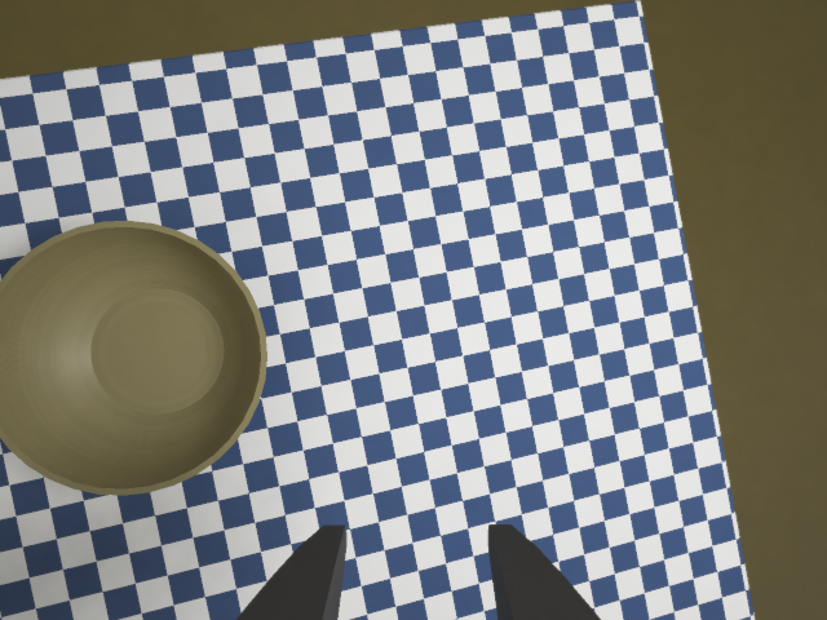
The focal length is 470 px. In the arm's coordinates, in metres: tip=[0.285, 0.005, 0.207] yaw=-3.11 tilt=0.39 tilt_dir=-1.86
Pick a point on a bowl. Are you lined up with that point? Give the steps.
Bowl: pixel (125, 358)
Spot straight below the gripper: (386, 422)
Offset right in the image ≈ -0.139 m
Offset up in the image ≈ 0.039 m
Image right, in the arm's axes = (cos(yaw), sin(yaw)) = (cos(-3.11), sin(-3.11)) = (-1.000, -0.032)
Image up, in the arm's axes = (-sin(yaw), cos(yaw)) = (0.032, -1.000)
Move = offset right * image right + offset up * image up = -0.139 * (-1.000, -0.032) + 0.039 * (0.032, -1.000) = (0.140, -0.035) m
Goal = tip + move = (0.285, 0.005) + (0.140, -0.035) = (0.425, -0.030) m
Length of the move = sqrt(0.140^2 + (-0.035)^2) = 0.144 m
Lined up (within 0.02 m)? 0.144 >= 0.02, so no
